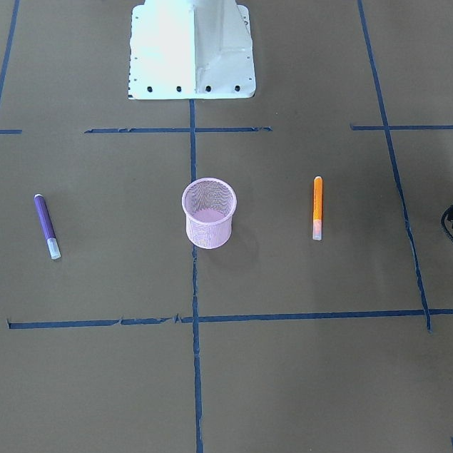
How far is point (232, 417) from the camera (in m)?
0.776
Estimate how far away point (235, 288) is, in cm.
86.0
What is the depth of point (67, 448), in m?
0.747
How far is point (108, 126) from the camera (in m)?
0.993
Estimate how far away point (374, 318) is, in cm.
84.9
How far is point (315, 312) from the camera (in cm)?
84.8
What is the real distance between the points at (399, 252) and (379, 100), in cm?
36.2
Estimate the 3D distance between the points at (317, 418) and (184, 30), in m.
0.746
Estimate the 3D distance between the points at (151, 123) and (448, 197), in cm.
60.8
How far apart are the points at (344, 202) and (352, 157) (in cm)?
10.9
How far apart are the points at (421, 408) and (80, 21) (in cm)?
105.9
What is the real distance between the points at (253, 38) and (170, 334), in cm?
69.7
